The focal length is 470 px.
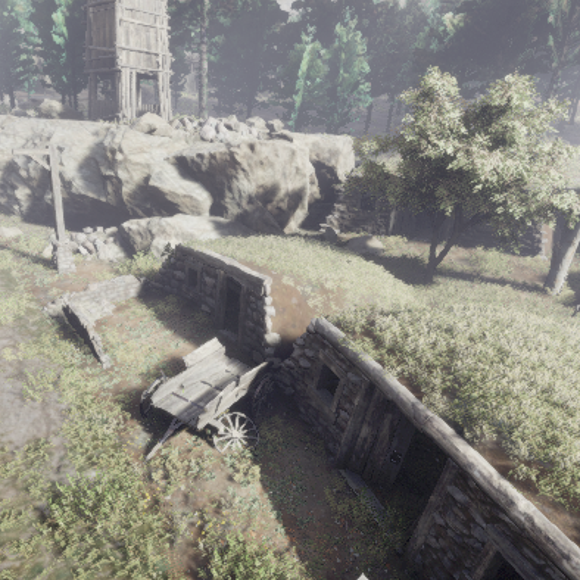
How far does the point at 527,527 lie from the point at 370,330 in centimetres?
531

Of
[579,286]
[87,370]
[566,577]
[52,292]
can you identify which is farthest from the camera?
[579,286]

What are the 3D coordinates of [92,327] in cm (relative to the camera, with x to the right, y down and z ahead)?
(-599, 115, 1367)

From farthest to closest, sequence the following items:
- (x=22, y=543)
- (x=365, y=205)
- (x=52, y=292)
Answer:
(x=365, y=205)
(x=52, y=292)
(x=22, y=543)

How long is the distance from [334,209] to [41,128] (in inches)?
652

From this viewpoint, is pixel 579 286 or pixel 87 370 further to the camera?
pixel 579 286

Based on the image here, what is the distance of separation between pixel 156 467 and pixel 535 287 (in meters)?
15.8

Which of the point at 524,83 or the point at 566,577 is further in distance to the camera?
the point at 524,83

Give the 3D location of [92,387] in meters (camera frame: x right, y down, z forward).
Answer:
(-5.42, 2.69, 12.27)

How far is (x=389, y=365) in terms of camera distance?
994 cm

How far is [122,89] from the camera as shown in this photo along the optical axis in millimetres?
26422

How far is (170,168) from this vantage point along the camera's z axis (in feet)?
70.0

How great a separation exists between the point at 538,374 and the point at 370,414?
3348 millimetres

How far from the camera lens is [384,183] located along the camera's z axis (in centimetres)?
1884

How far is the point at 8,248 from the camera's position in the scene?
19916 mm

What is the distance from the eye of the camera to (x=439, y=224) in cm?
1889

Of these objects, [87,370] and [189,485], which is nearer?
[189,485]

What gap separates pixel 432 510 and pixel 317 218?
1995 cm

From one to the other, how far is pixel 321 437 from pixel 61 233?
13254 mm

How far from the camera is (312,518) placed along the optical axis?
9.62 m

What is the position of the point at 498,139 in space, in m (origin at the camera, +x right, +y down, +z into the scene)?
(6.67, -4.82, 16.39)

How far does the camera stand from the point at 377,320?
11195 mm

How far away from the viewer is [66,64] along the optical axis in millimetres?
34128
